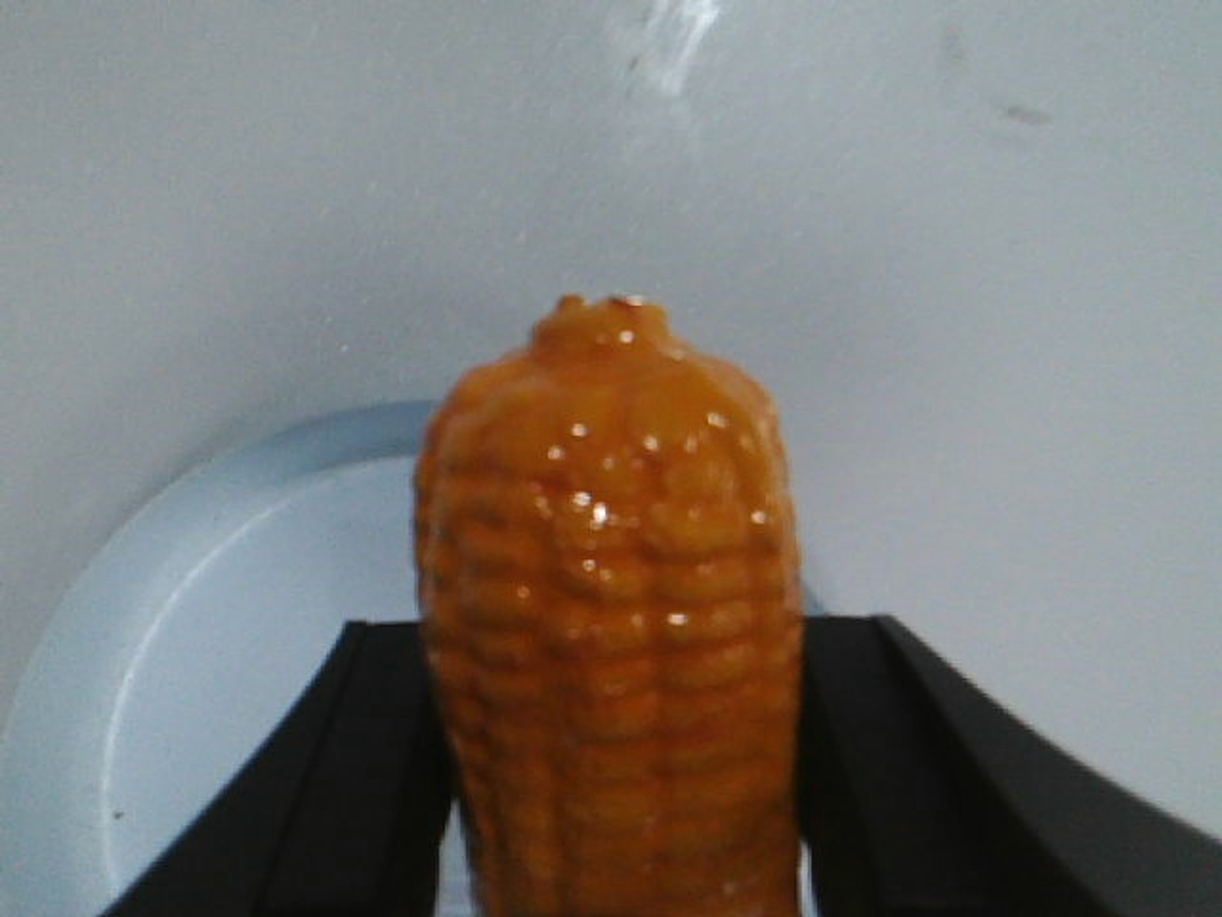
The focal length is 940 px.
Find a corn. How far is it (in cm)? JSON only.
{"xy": [608, 545], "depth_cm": 8.8}
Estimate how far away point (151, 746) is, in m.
0.208
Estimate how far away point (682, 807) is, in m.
0.092
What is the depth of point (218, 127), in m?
0.217
